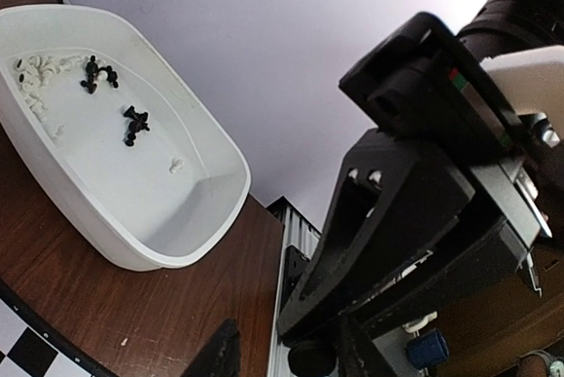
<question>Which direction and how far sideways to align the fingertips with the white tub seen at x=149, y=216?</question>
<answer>Left by 17.1 cm.</answer>
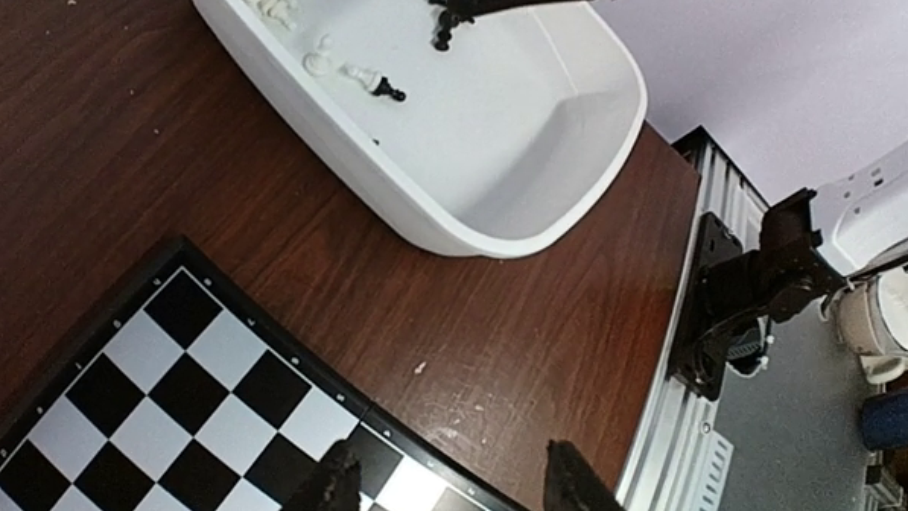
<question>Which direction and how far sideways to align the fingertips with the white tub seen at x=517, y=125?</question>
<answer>Right by 5.4 cm.</answer>
